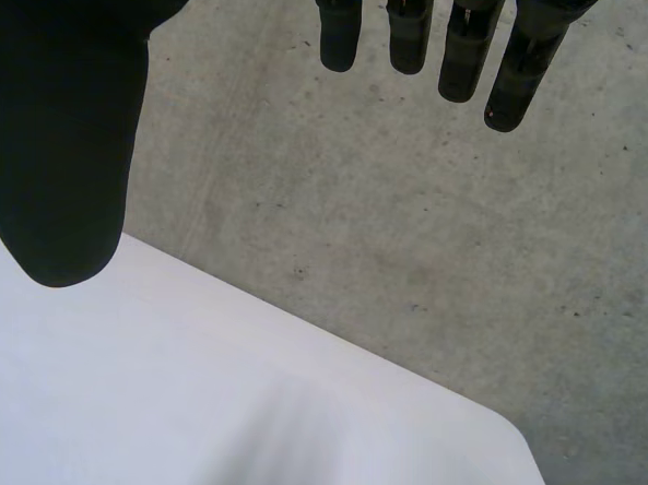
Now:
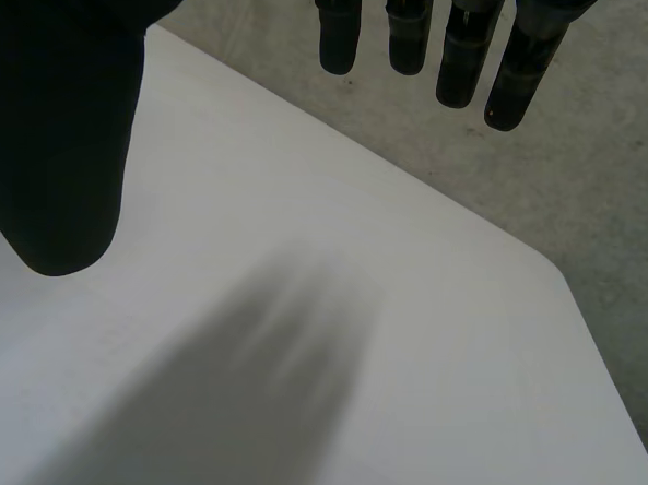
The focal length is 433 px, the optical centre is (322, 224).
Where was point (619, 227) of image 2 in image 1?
[565, 383]
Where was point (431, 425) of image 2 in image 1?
out of view
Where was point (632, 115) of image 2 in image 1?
[552, 284]
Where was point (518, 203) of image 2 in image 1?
[470, 368]
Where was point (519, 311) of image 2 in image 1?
out of view
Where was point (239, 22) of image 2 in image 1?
[194, 223]
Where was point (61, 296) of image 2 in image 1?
out of view
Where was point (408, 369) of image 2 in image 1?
out of view
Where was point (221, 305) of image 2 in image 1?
out of view
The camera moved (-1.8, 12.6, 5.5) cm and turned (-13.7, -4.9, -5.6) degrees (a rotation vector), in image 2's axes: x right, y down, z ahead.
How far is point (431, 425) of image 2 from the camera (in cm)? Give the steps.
Match in image 1: out of view, so can't triangulate
Estimated depth ≈ 26.9 cm
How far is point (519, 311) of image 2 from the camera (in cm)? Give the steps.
Match in image 1: out of view, so can't triangulate
Estimated depth ≈ 47.2 cm
